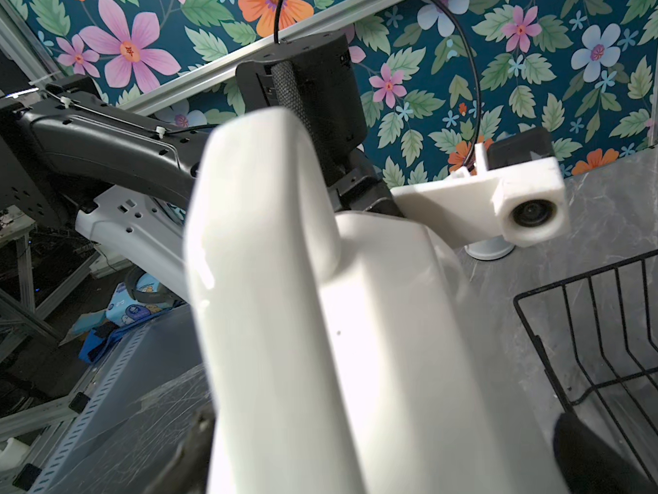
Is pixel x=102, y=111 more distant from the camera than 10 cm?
Yes
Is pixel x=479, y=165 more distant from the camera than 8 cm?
Yes
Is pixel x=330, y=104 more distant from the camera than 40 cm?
No
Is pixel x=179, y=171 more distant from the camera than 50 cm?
No
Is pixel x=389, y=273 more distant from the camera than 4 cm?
Yes
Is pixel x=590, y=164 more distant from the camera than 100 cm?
No
